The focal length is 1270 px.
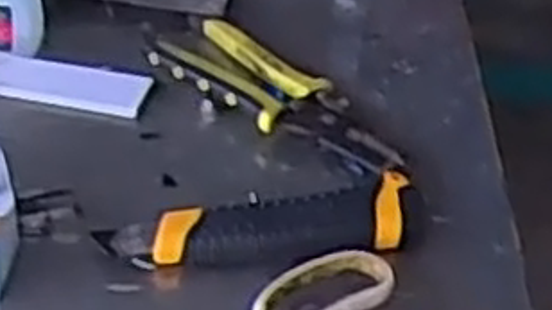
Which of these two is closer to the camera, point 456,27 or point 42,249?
point 42,249

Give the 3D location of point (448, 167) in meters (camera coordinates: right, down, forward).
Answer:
(0.093, 0.007, 0.681)

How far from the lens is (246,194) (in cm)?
65.3

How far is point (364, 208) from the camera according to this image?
63.6 cm

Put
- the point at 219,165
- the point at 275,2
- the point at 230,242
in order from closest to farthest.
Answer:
the point at 230,242
the point at 219,165
the point at 275,2

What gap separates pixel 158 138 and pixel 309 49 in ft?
0.374

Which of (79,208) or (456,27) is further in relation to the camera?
(456,27)

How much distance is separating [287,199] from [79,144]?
12.2 cm

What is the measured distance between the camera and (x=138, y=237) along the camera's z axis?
620mm

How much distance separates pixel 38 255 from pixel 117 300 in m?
0.048

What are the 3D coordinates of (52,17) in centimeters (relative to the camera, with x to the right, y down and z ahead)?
(-13.2, -8.2, 75.4)

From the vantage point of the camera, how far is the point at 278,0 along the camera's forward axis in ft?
2.567

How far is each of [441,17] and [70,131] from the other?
25.7cm

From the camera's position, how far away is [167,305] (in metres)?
0.603

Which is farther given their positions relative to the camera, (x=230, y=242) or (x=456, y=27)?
(x=456, y=27)

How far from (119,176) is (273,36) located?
140 mm

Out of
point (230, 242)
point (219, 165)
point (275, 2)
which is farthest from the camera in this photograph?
point (275, 2)

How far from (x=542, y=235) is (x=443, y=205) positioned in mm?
1003

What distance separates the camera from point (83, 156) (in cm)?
67.5

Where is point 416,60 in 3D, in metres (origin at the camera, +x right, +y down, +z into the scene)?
(0.085, -0.057, 0.758)

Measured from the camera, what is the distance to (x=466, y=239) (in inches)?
25.69

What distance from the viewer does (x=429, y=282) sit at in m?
0.623

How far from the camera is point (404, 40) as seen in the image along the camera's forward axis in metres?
0.777
